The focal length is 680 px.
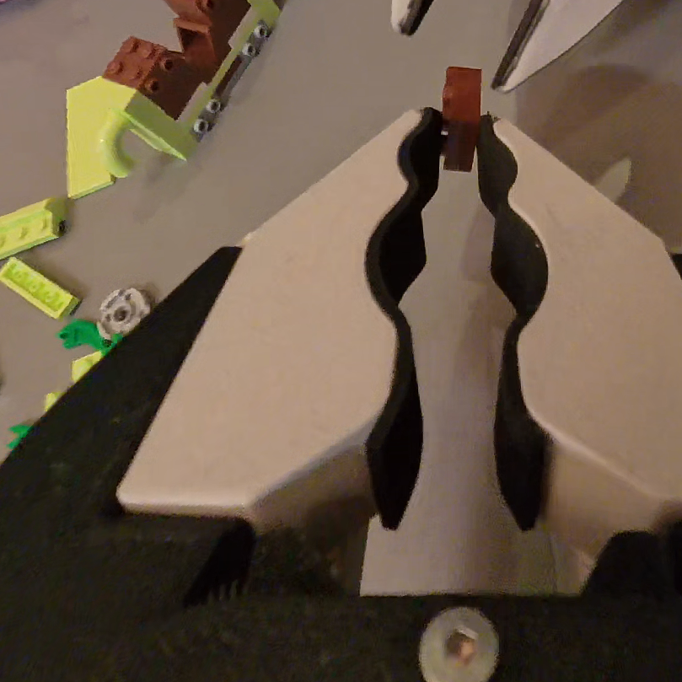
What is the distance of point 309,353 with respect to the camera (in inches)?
3.30

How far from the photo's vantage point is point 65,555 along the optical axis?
0.071 meters

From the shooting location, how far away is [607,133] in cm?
17.4

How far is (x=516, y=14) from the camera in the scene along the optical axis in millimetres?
195

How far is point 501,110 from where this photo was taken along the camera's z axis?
19.0 centimetres
